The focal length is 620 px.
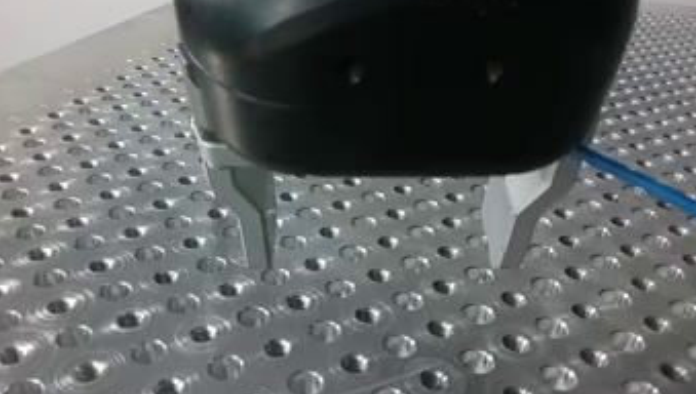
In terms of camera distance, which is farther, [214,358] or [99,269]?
[99,269]

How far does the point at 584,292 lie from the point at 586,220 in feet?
0.158

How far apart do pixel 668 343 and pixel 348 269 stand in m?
0.091

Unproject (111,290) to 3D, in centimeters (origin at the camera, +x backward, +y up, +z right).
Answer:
(-17.5, -2.6, -6.7)

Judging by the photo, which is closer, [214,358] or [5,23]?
[214,358]

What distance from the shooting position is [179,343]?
15.6 centimetres

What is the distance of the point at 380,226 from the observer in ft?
0.707

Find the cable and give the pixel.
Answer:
(676, 198)

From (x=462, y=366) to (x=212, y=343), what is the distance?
0.209 ft

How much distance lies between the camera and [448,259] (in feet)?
0.656

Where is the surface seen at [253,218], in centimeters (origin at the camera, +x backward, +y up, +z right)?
(-15.5, -0.5, -2.4)

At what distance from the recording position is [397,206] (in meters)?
0.229

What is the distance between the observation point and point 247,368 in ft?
0.493

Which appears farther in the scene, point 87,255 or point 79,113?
point 79,113

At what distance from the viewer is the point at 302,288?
0.593 ft

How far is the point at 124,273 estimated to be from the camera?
0.592ft

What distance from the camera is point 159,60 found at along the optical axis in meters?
0.366

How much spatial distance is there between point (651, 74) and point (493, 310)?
30.1 cm
